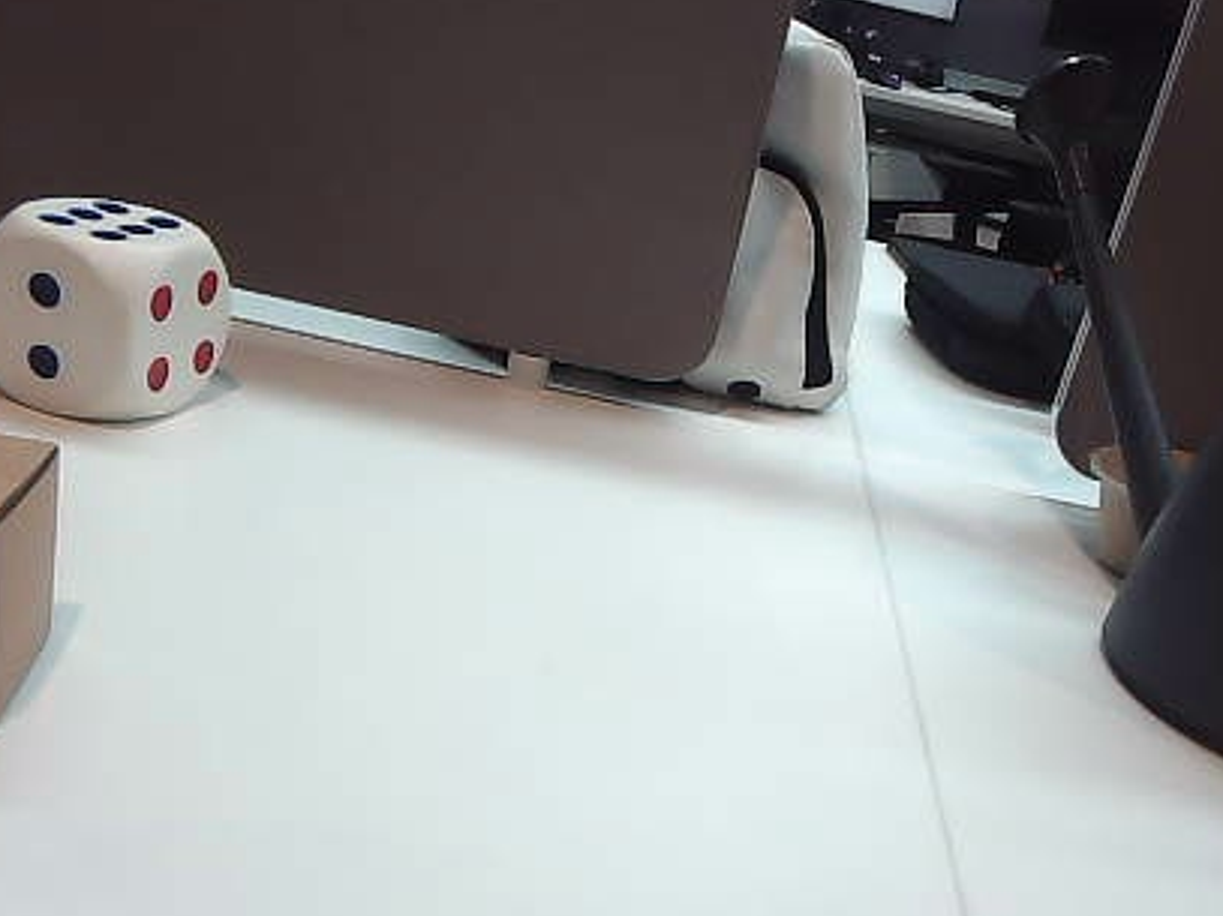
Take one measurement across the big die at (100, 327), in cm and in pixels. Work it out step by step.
True size ≈ 10.4 cm
Edges: (100, 199), (100, 418)
Size in pixels = 418 − 199 = 219 px
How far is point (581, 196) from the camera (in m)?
0.731
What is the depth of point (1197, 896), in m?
0.456
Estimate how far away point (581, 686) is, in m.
0.492
